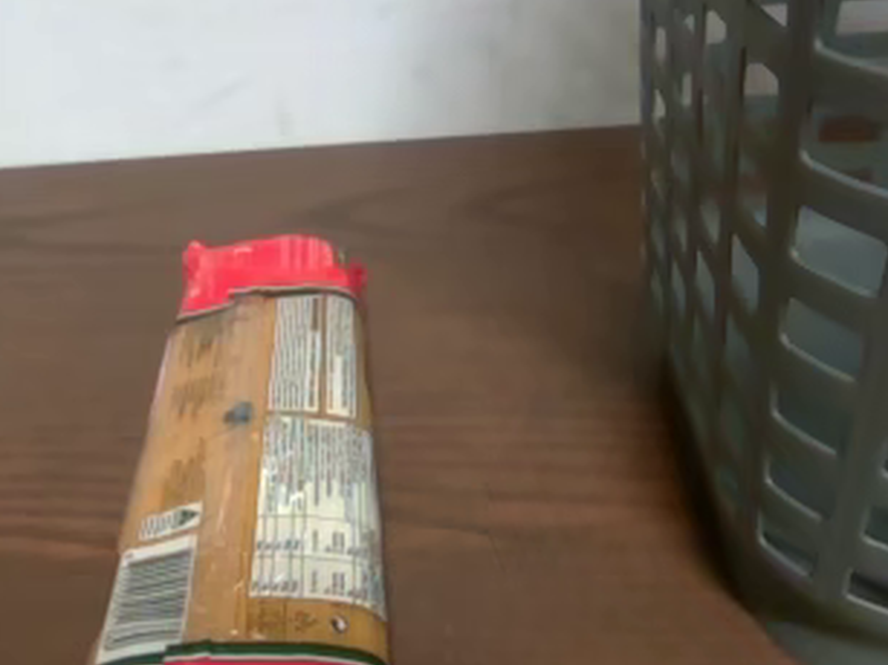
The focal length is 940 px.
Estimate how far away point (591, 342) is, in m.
0.419
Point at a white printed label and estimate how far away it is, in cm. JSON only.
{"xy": [319, 513], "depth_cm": 30.1}
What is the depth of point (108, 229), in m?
0.553
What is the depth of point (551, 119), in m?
0.607
